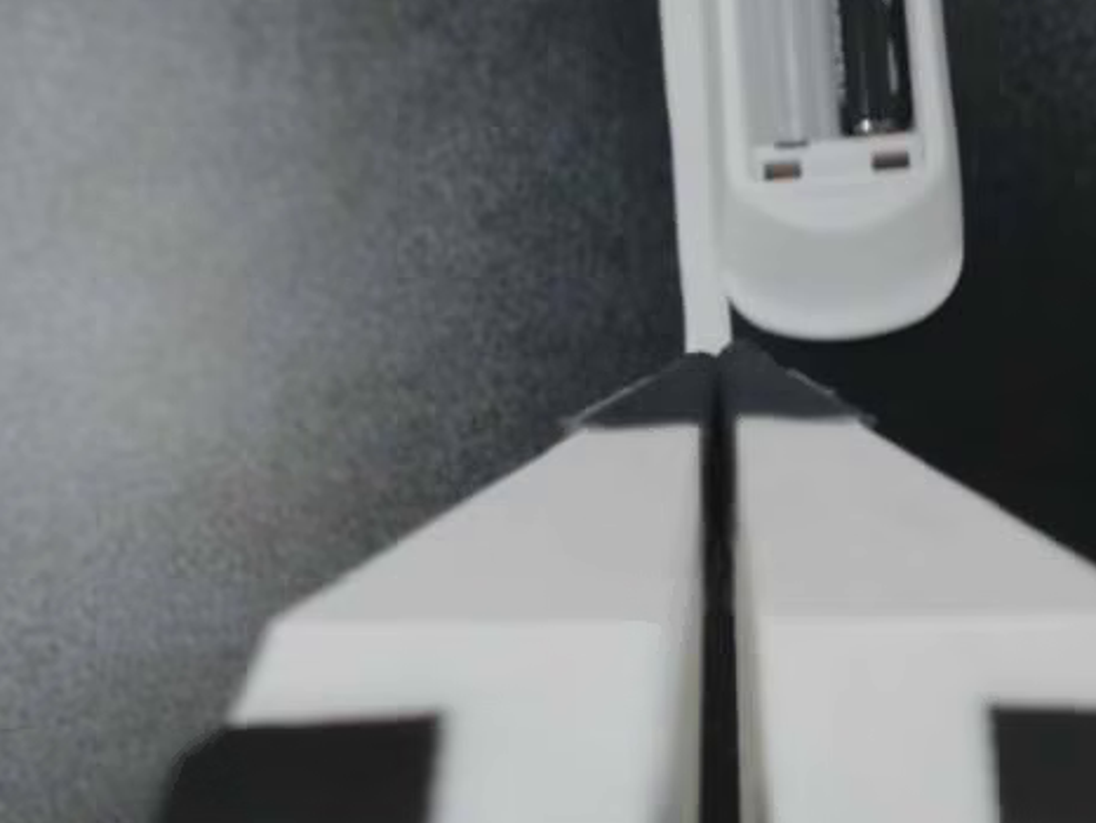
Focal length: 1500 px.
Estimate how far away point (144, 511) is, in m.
0.298
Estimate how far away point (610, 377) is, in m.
0.295
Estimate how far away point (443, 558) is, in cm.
7.8
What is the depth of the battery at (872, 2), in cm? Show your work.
Physical size ≈ 1.3 cm
Opposite edges: (831, 5), (901, 0)
Apparent size = sqrt((901 - 831)^2 + (5 - 0)^2) = 70 px
Distance from the camera = focal length * physical size / apparent size = 1500 * 1.3 / 70 = 27.9 cm
